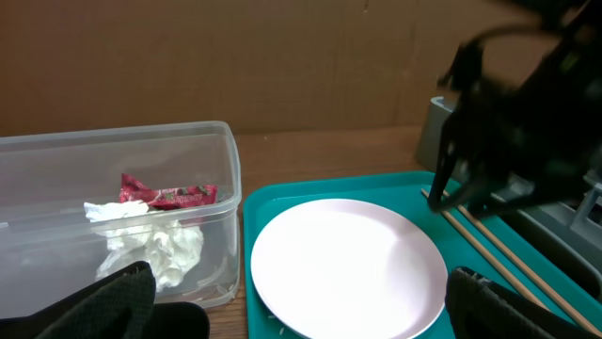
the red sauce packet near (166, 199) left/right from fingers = 15.3 cm to the left.
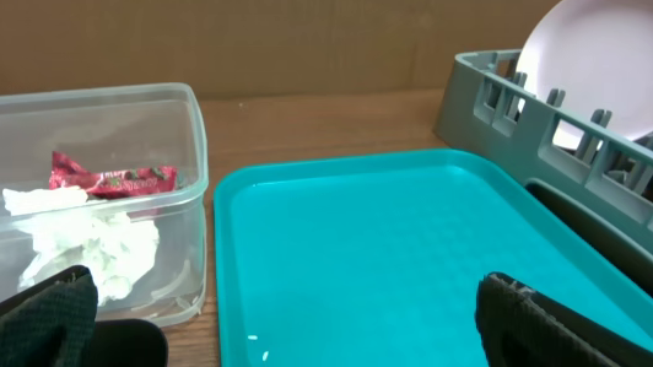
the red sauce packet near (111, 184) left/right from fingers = 15.2 cm to the left.
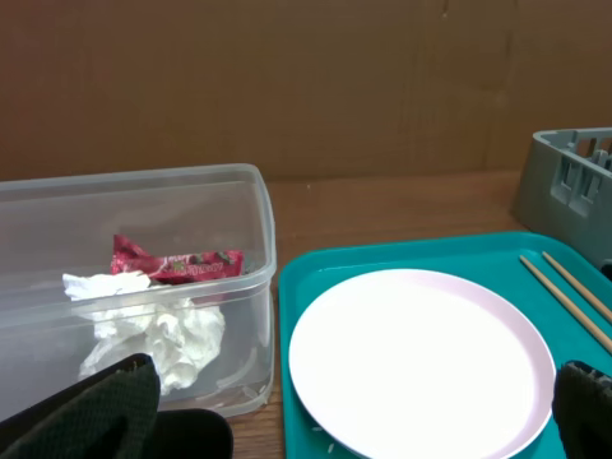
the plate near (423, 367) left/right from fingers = 4.8 cm to the right.
